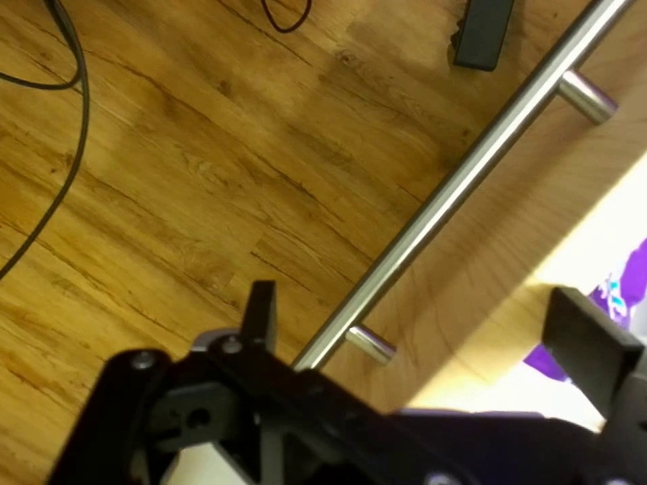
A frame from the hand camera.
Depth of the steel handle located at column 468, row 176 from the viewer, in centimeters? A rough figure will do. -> It's 19 centimeters away.
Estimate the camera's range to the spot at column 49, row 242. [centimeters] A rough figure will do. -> Looks like 108 centimeters.
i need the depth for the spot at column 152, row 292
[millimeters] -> The depth is 1087 millimeters.
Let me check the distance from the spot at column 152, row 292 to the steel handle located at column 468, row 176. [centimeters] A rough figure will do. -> Just about 101 centimeters.
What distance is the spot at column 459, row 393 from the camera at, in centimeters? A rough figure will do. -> Around 17 centimeters.
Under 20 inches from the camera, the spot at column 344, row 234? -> no
